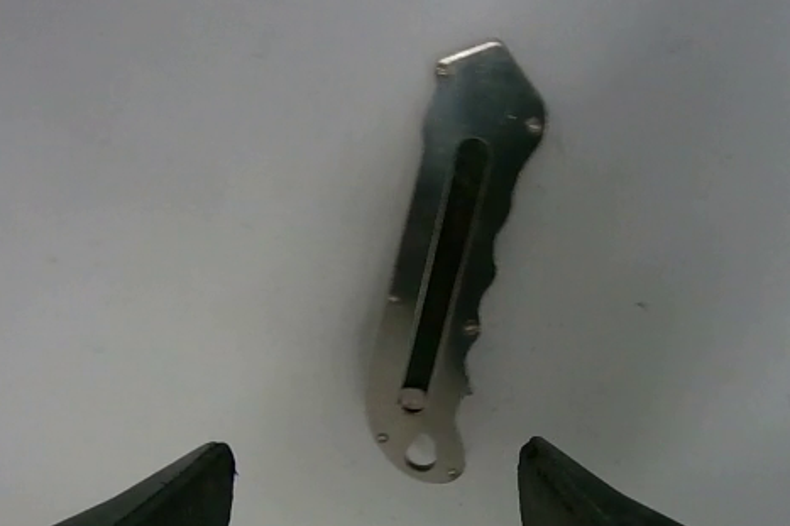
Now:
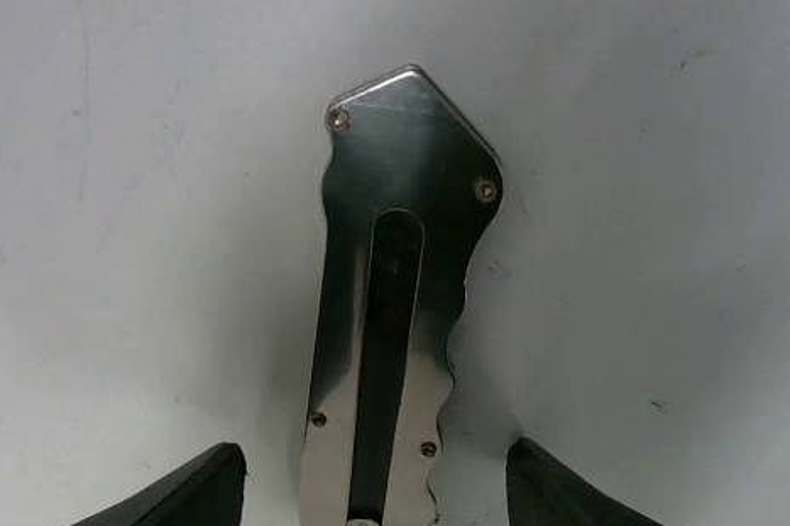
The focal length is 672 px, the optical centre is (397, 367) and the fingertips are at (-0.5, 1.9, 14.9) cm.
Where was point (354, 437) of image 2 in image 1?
[419, 318]
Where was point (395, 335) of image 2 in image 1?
[459, 233]
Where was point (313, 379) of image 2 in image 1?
[395, 266]
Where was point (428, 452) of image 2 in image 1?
[469, 335]
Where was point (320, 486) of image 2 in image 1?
[385, 358]
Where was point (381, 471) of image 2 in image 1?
[432, 349]
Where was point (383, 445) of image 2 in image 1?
[436, 327]
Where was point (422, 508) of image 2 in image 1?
[459, 382]
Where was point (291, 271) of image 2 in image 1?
[390, 182]
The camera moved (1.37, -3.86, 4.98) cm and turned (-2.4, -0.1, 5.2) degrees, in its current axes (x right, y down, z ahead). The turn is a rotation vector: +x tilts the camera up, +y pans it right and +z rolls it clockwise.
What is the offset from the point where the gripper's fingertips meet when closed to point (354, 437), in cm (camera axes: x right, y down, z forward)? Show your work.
Match in image 1: (419, 318)
Lens distortion: small
Without the rotation = (419, 318) rotated by (2.4, 0.1, -5.2) degrees = (414, 288)
Disparity in y = 288 − 437 = -149 px
Pixels from centre = 288 − 367 = -79 px
Depth = (focal length × move down − pixels from centre × move ahead) / disparity = (672 × (-3.86) − (-79) × 4.98) / (-149) = (-2593.92 − (-393.42)) / (-149) = -2200.5 / (-149) = 14.8 cm
Right of the camera = (x − centre x) × depth / focal length = (354 − 397) × 14.8 / 672 = -0.9 cm
Down from the camera = (y − centre y) × depth / focal length = (437 − 367) × 14.8 / 672 = 1.5 cm
From the fingertips = (right, down, depth) − fingertips = (-0.9, 1.5, 14.8) − (-0.5, 1.9, 14.9) = (-0.4, -0.4, -0.1) cm
Would closing now pinch that exact spot? yes
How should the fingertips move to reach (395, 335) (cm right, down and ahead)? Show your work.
Match in image 1: (459, 233)
Lens distortion: small
Without the rotation = (459, 233) rotated by (2.4, 0.1, -5.2) degrees = (447, 198)
Disparity in y = 198 − 335 = -137 px
Pixels from centre = 198 − 367 = -169 px
Depth = (focal length × move down − pixels from centre × move ahead) / disparity = (672 × (-3.86) − (-169) × 4.98) / (-137) = (-2593.92 − (-841.62)) / (-137) = -1752.3 / (-137) = 12.8 cm
Right of the camera = (x − centre x) × depth / focal length = (395 − 397) × 12.8 / 672 = 0.0 cm
Down from the camera = (y − centre y) × depth / focal length = (335 − 367) × 12.8 / 672 = -0.6 cm
From the fingertips = (right, down, depth) − fingertips = (0.0, -0.6, 12.8) − (-0.5, 1.9, 14.9) = (0.5, -2.5, -2.1) cm
Would closing now pinch that exact spot? no
